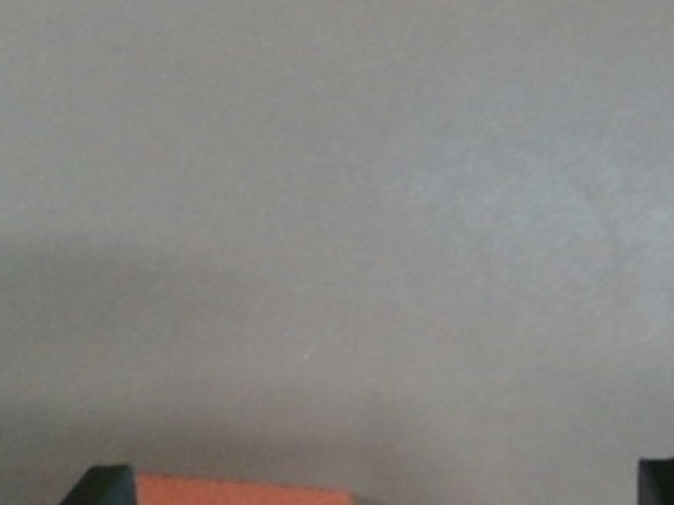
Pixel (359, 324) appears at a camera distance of 26.5 cm.
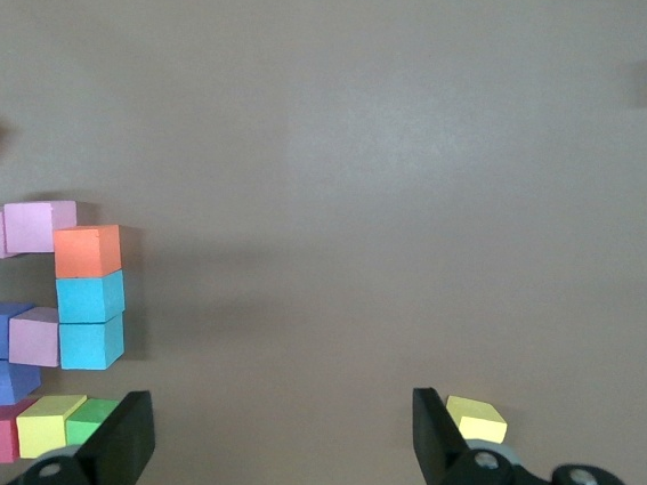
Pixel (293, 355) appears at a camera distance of 63.2 cm.
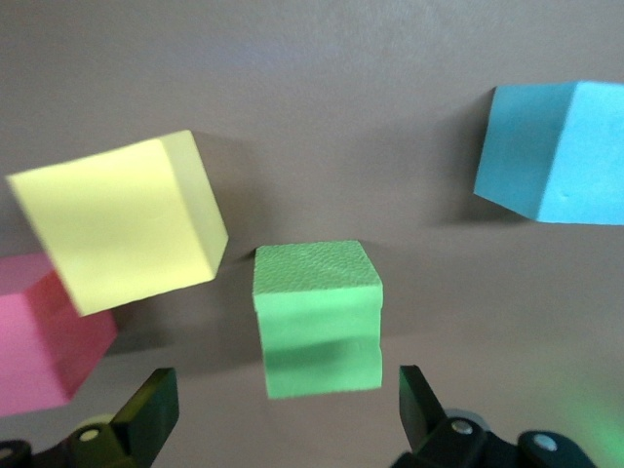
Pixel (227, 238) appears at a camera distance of 21.6 cm.
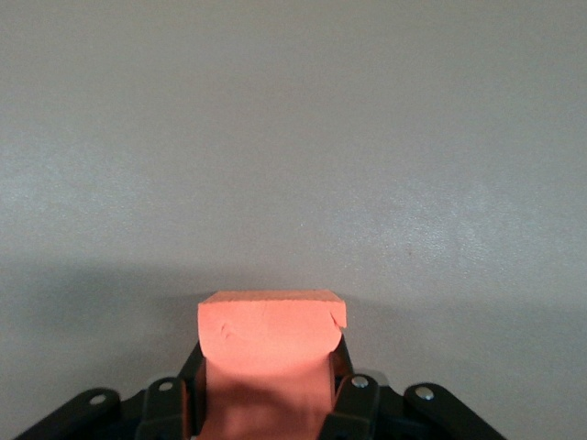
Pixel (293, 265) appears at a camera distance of 19.9 cm.
